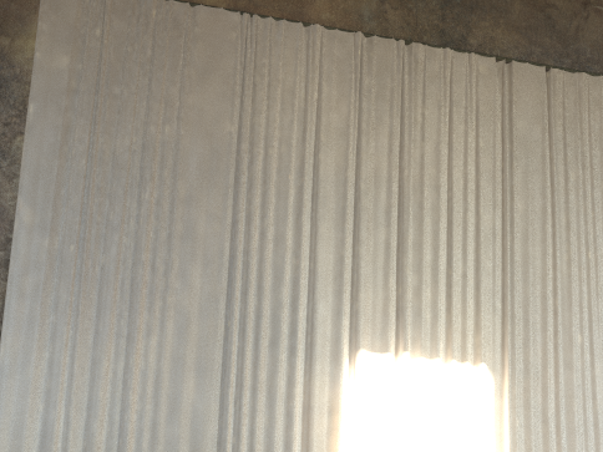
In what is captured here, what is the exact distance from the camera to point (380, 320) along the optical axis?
1341 cm

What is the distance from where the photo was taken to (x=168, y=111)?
13.6m

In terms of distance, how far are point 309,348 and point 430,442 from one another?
1.85 m

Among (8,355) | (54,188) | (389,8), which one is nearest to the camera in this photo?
(8,355)

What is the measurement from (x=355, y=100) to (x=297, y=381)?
3817 millimetres

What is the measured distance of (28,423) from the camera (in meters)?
11.7

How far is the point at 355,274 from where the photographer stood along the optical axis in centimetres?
1356

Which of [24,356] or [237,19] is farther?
[237,19]

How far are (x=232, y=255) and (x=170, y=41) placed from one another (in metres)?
2.82

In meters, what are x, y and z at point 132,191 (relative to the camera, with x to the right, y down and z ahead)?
(-2.01, -0.41, 13.13)

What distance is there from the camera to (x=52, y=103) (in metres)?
13.2

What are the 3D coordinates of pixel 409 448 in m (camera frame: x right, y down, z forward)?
(1.30, 2.66, 12.96)

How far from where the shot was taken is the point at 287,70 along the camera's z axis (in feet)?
46.8

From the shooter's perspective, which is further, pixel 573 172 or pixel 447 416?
pixel 573 172

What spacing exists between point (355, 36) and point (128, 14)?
2928 millimetres

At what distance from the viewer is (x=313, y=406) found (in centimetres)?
1273

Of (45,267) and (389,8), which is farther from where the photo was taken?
(389,8)

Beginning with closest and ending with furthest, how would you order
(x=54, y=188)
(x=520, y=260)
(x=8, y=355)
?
1. (x=8, y=355)
2. (x=54, y=188)
3. (x=520, y=260)

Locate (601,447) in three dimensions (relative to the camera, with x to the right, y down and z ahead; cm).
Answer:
(374, 276, 1361)

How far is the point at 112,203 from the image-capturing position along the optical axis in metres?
13.0

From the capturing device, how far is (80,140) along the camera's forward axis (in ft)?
43.1

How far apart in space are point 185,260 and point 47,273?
5.28 ft

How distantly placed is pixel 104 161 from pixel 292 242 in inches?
96.5
